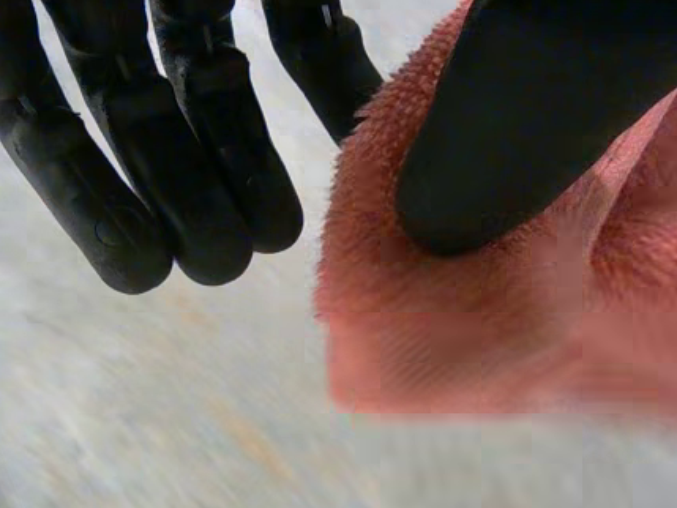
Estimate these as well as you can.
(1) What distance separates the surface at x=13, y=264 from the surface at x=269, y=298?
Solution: 279 mm.
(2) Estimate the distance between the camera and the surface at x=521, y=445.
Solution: 503 mm.
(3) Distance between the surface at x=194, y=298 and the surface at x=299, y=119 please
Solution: 210 mm.
